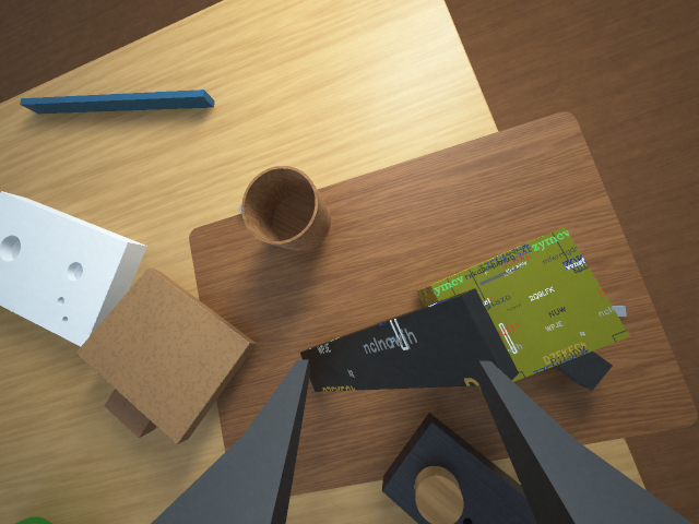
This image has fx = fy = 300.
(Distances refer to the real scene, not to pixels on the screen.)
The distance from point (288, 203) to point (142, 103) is 232 millimeters.
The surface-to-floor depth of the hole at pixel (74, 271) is 8 millimeters.
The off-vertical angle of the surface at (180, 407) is 78 deg.
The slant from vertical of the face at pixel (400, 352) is 42 deg.
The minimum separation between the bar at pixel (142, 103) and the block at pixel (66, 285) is 118 millimeters.
